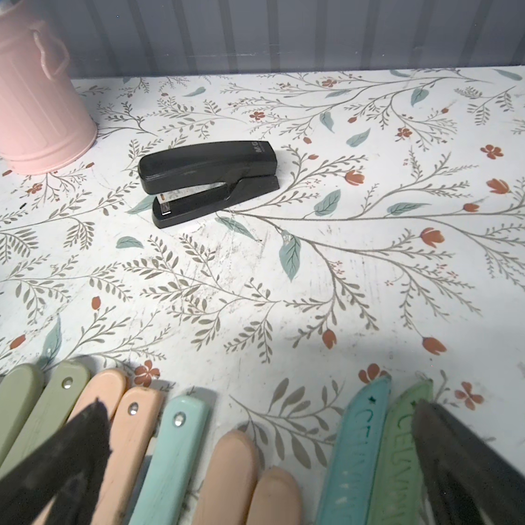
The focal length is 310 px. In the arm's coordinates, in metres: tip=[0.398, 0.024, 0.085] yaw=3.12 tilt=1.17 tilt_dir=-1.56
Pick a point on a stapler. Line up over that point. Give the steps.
Stapler: pixel (208, 180)
Going straight down, the gripper lands at: (278, 462)
Offset right in the picture ≈ -0.048 m
Offset up in the picture ≈ 0.160 m
Picture right, in the arm's axes = (cos(yaw), sin(yaw)) = (cos(3.12), sin(3.12)) = (-1.000, 0.022)
Picture up, in the arm's axes = (-sin(yaw), cos(yaw)) = (-0.022, -1.000)
Move = offset right × picture right + offset up × picture up = -0.048 × (-1.000, 0.022) + 0.160 × (-0.022, -1.000) = (0.044, -0.161) m
Goal = tip + move = (0.398, 0.024) + (0.044, -0.161) = (0.442, -0.137) m
Length of the move = √(0.044² + (-0.161)²) = 0.167 m
Lined up before the move (within 0.02 m)? 0.167 ≥ 0.02, so no
